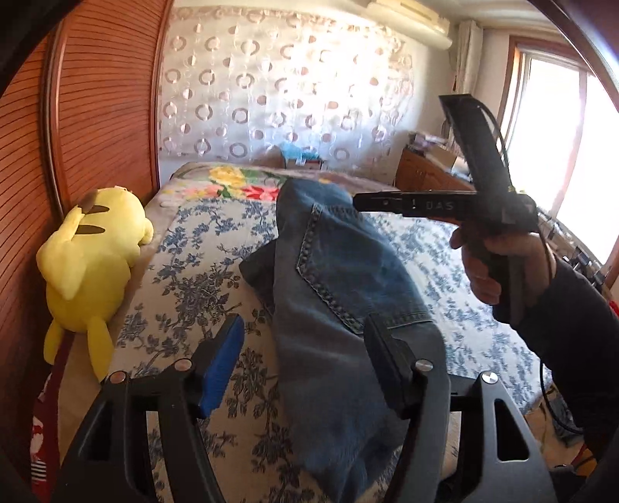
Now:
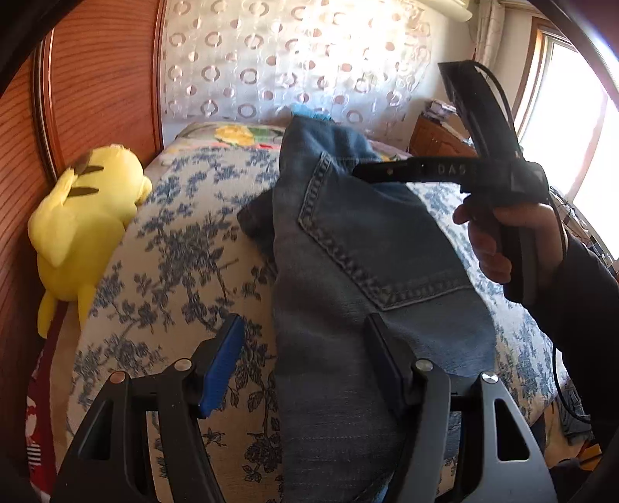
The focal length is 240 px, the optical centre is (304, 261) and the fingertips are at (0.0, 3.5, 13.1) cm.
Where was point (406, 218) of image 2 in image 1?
[379, 262]
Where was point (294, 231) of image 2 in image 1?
[292, 275]
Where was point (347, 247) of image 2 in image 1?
[332, 289]
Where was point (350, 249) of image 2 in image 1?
[334, 290]
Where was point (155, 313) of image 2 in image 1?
[177, 346]
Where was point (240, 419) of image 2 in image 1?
[248, 424]
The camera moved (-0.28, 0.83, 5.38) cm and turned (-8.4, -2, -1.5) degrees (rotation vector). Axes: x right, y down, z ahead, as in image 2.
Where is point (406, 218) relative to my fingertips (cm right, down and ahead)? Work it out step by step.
Match in image 1: (379, 262)
Lens distortion: too large to triangulate
Depth ≈ 15.4 cm
Right of the camera ≈ 7.0 cm
Down from the camera ≈ -3.0 cm
From the fingertips = (right, down, depth) − fingertips = (7.0, -3.0, 15.4) − (0.0, 3.5, 13.1) = (7.0, -6.5, 2.3) cm
If I closed now, would that point be between the fingertips? no
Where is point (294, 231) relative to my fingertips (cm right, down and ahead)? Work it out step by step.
Match in image 1: (292, 275)
Lens distortion: small
Without the rotation = (292, 275) rotated by (8.4, 2, 1.5) degrees = (300, 240)
Shift in y = 240 − 231 = 9 px, too small to triangulate
Depth ≈ 14.2 cm
Right of the camera = (x − centre x) × depth ÷ focal length = (294 − 304) × 14.2 ÷ 240 = -0.6 cm
Down from the camera = (y − centre y) × depth ÷ focal length = (231 − 261) × 14.2 ÷ 240 = -1.8 cm
From the fingertips = (right, down, depth) − fingertips = (-0.6, -1.8, 14.2) − (0.0, 3.5, 13.1) = (-0.6, -5.3, 1.1) cm
If I closed now, would that point be between the fingertips? no
